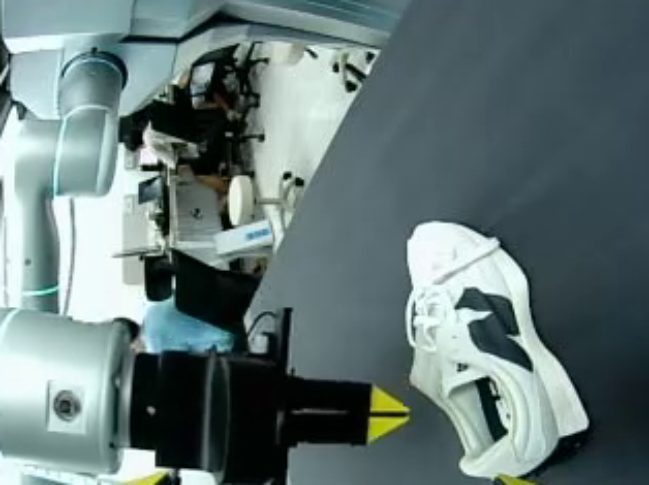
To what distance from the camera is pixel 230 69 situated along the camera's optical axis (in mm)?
3685

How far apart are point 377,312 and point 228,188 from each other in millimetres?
3353

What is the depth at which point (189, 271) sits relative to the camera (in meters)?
2.246

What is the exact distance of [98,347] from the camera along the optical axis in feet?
0.699

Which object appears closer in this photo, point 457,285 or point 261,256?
point 457,285

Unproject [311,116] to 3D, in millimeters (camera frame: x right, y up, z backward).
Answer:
(-88, 824, -2760)

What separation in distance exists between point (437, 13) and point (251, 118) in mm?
3629

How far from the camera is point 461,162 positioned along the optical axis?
0.490 m

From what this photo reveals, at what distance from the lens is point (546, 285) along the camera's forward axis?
38.0 centimetres

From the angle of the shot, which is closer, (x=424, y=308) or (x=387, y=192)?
(x=424, y=308)

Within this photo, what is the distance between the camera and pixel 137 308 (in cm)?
346.6

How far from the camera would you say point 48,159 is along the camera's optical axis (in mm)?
534

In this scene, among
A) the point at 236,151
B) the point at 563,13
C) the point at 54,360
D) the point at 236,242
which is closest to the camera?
the point at 54,360

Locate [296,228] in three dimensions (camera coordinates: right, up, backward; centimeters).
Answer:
(-5.9, 3.1, -93.1)

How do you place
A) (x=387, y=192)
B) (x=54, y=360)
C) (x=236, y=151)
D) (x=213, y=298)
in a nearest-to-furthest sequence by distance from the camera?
1. (x=54, y=360)
2. (x=387, y=192)
3. (x=213, y=298)
4. (x=236, y=151)

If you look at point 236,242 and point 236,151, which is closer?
point 236,242

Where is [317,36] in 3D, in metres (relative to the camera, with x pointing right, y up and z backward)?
(-0.019, 0.498, -0.963)

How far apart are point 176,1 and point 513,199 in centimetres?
58.7

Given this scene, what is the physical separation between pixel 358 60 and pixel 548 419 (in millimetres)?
2195

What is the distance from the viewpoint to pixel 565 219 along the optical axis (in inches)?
14.29

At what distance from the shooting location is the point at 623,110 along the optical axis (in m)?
0.303

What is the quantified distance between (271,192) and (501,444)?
316.3 centimetres

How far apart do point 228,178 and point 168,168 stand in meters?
0.571
